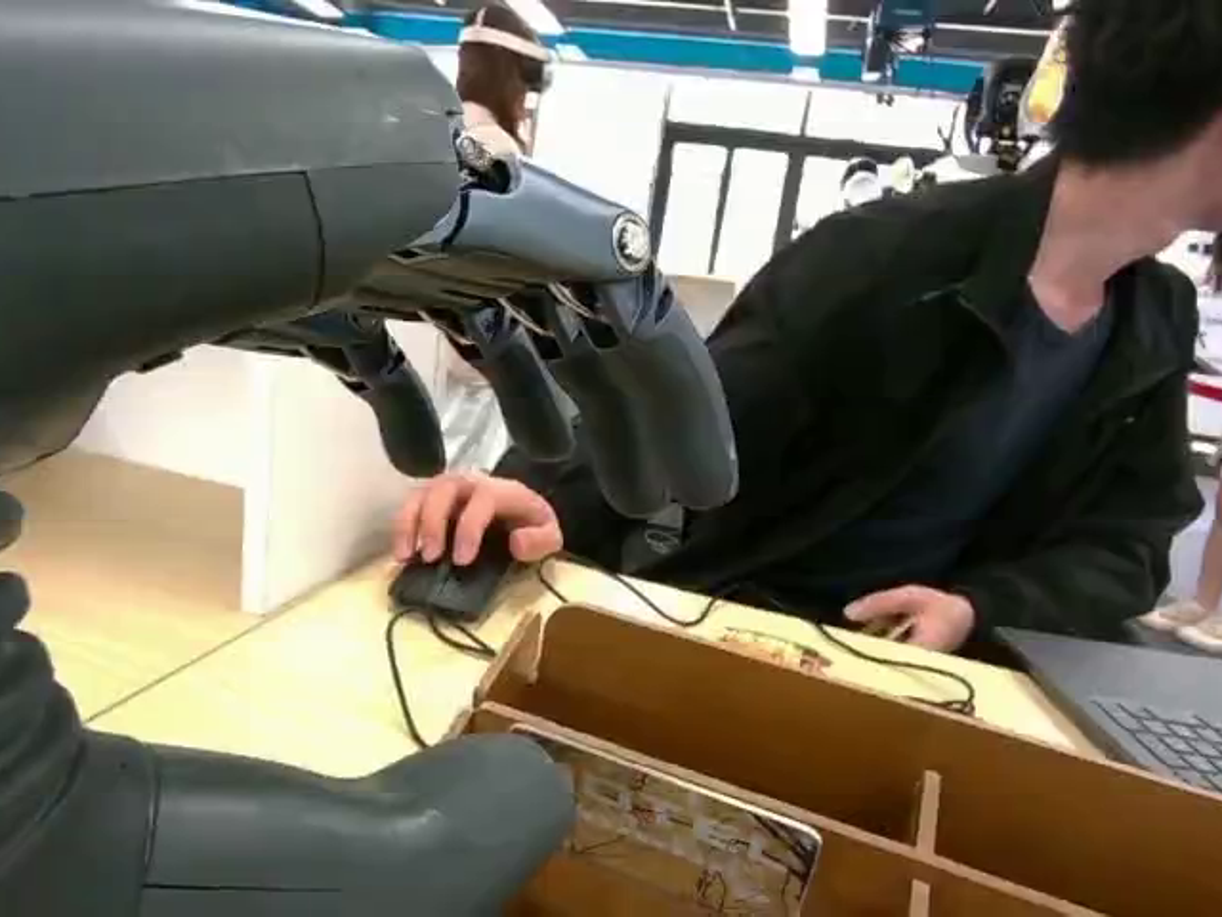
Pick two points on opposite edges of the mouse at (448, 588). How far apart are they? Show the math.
True size ≈ 7.5 cm
Edge pixels: (405, 607), (514, 561)
Size in the image = √((514 - 405)² + (607 - 561)²) = 118 px
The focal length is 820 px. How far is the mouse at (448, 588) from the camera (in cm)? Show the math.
Distance from the camera = focal length · true size / size in the image = 820 · 7.5 / 118 = 52.1 cm
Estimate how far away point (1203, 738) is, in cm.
45.2
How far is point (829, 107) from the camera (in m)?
5.204
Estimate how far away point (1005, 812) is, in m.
0.174
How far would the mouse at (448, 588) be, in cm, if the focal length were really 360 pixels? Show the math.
Distance from the camera = focal length · true size / size in the image = 360 · 7.5 / 118 = 22.9 cm
